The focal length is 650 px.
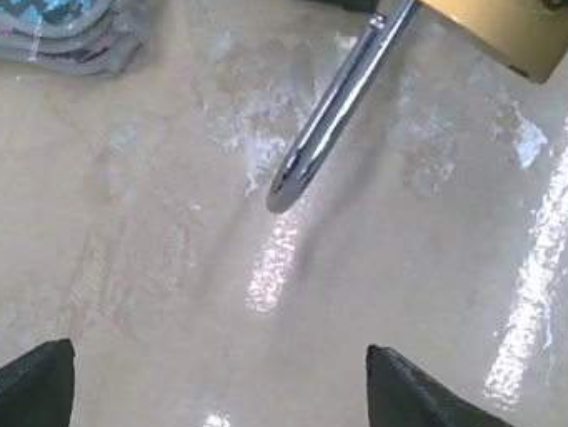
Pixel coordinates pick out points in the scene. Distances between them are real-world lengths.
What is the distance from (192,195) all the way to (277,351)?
9.2 centimetres

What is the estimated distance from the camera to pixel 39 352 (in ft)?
0.434

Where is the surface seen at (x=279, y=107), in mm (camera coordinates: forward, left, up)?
(350, 3, 56)

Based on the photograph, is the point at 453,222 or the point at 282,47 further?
the point at 282,47

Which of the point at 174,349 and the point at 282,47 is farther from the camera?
the point at 282,47

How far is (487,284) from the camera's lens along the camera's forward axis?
32.5 centimetres

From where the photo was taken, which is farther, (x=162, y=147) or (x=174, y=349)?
(x=162, y=147)

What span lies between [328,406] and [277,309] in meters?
0.054

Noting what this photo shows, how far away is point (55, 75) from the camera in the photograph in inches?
14.25

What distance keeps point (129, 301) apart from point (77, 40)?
0.135 metres

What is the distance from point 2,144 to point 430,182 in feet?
0.764

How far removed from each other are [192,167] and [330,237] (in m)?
0.082

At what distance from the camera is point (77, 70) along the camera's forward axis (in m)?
0.353

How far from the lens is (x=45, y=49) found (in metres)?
0.334

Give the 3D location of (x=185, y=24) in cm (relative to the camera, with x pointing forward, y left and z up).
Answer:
(36.3, 5.5, 10.4)

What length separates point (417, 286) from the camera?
1.073 feet

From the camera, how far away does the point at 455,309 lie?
324 millimetres

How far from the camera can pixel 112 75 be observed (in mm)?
360

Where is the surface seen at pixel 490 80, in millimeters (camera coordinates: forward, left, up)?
(346, -107, 68)

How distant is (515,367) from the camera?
31.7 cm

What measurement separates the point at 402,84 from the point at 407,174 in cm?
4.9
